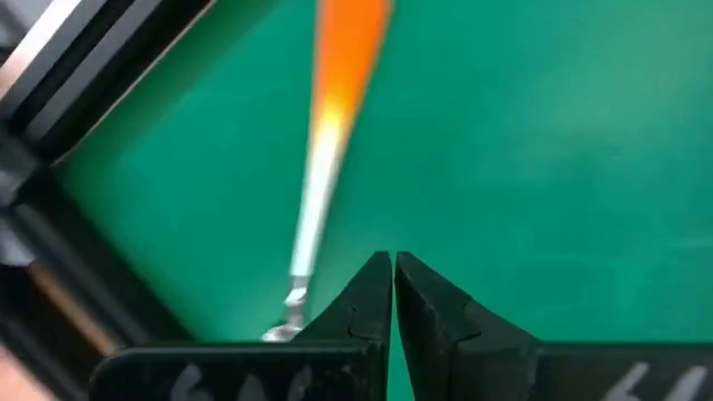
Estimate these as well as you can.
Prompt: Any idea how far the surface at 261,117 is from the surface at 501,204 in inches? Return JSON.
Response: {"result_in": 3.9}

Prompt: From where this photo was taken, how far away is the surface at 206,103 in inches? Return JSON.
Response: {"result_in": 5.6}

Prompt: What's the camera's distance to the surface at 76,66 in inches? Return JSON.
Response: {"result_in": 5.3}

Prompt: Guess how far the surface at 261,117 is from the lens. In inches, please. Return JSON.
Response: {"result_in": 5.5}

